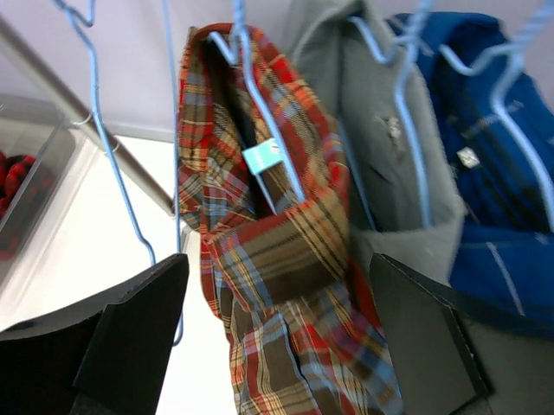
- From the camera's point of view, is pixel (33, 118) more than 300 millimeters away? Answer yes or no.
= Yes.
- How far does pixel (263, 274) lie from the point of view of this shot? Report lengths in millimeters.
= 181
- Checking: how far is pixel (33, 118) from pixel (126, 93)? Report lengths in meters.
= 0.266
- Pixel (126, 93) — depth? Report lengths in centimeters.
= 60.8
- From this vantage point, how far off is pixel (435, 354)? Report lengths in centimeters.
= 8.5
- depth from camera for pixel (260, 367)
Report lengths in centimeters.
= 33.9
